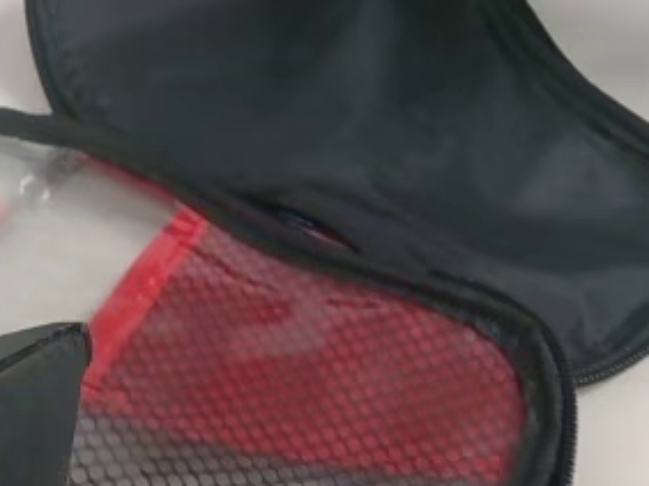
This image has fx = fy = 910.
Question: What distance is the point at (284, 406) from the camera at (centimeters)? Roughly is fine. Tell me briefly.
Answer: About 21 centimeters.

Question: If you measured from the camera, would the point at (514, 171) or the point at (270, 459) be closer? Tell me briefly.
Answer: Should be the point at (270, 459).

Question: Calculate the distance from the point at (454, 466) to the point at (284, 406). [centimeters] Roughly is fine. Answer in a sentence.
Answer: I'd say 4 centimeters.

